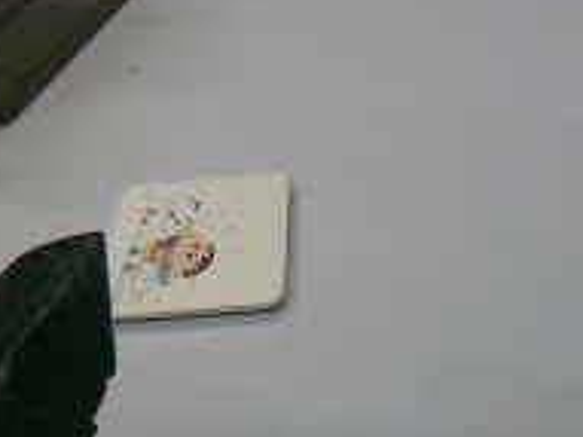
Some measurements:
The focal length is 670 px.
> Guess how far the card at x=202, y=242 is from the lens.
203 millimetres
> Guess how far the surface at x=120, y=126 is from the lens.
270 millimetres
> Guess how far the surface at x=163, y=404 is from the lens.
168 millimetres
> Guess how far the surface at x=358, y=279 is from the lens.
191 millimetres
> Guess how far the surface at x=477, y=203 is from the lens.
208 millimetres
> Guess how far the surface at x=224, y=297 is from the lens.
186 millimetres
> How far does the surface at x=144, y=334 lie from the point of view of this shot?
187 millimetres
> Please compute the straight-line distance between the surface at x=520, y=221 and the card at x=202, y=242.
96 millimetres
